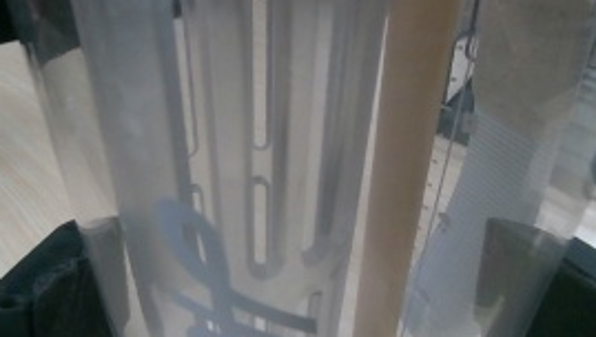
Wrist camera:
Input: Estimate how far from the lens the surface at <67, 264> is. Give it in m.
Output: Around 0.072 m
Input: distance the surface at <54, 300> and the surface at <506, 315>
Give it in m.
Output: Around 0.071 m
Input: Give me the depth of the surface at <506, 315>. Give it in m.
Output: Around 0.081 m
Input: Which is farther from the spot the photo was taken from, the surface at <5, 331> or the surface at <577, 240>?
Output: The surface at <577, 240>
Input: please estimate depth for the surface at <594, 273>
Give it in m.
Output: Around 0.075 m
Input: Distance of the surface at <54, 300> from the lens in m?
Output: Around 0.066 m
